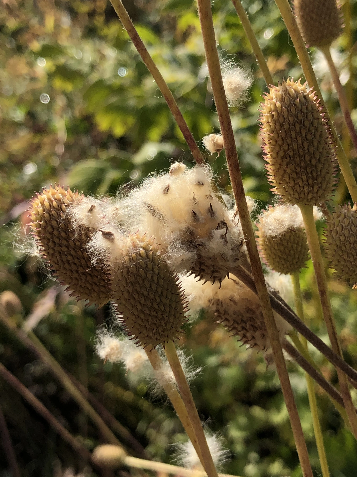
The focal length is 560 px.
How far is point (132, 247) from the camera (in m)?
0.09
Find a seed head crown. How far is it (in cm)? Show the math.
Position in the image: (296, 144)
Endpoints: (284, 80), (309, 204)
Apparent size = √((309 - 284)² + (204 - 80)²) = 126 px
True size ≈ 2.2 cm
Distance from the camera = focal length × true size / apparent size = 560 × 2.2 / 126 = 9.8 cm
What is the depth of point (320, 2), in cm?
12.7
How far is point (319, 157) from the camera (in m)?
0.10
